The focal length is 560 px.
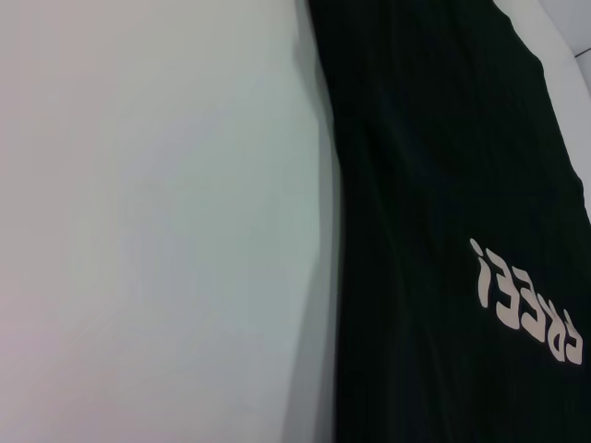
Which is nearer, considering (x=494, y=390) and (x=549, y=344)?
(x=494, y=390)

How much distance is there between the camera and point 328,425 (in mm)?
209

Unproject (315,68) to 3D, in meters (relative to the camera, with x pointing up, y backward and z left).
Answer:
(0.085, -0.305, -0.014)

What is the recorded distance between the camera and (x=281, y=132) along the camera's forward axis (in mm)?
256

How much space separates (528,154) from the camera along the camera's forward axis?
0.570 metres

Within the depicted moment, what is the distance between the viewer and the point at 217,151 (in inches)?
8.55

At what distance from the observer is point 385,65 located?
369 millimetres

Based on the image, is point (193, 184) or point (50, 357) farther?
point (193, 184)

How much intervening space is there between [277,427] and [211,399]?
2.9 cm

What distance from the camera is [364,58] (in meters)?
0.315

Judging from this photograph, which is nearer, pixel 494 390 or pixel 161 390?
pixel 161 390

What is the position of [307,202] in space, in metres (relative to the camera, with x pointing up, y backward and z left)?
(0.010, -0.251, -0.008)

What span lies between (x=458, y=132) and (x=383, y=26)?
10.2cm

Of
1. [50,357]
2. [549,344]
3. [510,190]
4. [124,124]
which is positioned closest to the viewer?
[50,357]

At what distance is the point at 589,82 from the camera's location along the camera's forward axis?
1163 millimetres

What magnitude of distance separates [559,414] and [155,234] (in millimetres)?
325

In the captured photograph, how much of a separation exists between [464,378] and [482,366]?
2.7cm

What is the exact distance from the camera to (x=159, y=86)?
0.206 meters

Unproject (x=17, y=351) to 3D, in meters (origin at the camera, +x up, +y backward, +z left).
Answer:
(-0.030, -0.135, 0.064)

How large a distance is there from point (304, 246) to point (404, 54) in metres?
0.228

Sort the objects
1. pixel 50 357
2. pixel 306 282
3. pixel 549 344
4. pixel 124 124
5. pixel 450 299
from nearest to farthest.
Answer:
pixel 50 357 < pixel 124 124 < pixel 306 282 < pixel 450 299 < pixel 549 344

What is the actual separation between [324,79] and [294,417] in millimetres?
186

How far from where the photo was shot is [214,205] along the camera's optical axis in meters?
0.205
